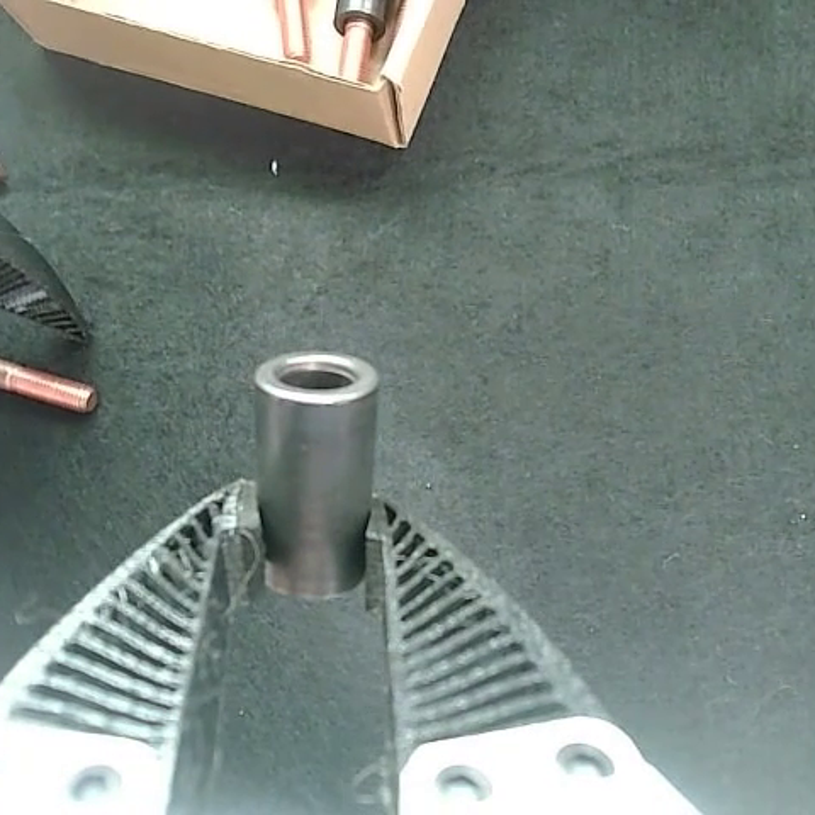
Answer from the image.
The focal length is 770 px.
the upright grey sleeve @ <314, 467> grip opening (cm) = 2
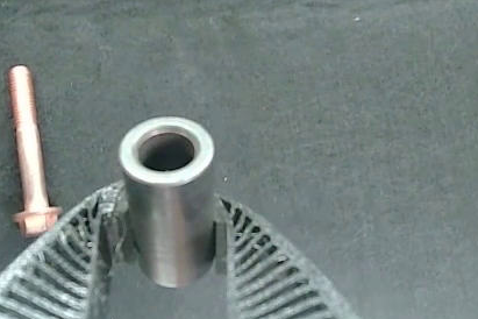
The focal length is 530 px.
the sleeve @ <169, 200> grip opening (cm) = 2
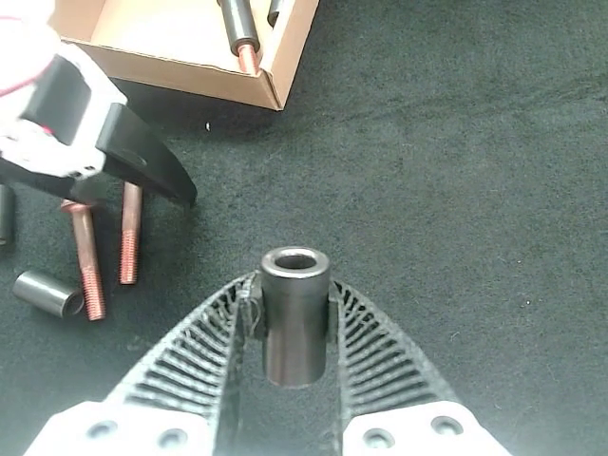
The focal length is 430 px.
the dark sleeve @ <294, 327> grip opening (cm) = 2
